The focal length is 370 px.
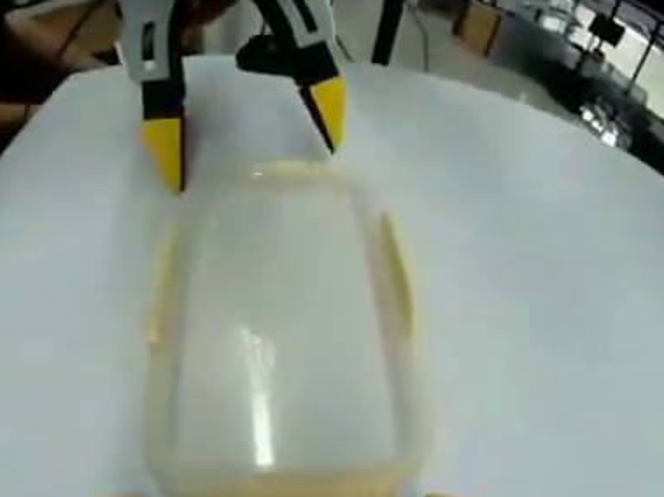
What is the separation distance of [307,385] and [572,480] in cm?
15.0

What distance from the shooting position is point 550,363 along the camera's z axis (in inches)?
7.08

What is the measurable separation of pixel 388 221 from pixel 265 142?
10.7cm

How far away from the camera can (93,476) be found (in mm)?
100

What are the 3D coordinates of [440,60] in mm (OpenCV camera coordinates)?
(1063, -1832, 3127)

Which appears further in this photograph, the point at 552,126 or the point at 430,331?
the point at 552,126

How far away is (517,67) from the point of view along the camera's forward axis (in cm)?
375.7

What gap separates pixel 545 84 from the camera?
3762 millimetres

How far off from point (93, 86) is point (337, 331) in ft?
1.20

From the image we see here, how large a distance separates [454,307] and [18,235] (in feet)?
0.86

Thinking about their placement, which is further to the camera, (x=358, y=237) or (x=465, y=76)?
(x=465, y=76)

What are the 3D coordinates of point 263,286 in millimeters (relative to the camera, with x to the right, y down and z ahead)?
(-33, 18, 174)

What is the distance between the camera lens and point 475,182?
281 millimetres

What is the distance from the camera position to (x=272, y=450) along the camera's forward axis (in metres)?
0.12

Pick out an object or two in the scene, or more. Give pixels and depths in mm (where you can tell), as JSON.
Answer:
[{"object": "white table", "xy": [593, 298], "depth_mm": 228}, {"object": "clear plastic food container", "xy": [277, 343]}]

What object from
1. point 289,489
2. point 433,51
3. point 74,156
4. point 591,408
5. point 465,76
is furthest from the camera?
point 433,51

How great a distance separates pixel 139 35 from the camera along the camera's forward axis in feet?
0.52

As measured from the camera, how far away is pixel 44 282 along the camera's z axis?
15.2 centimetres
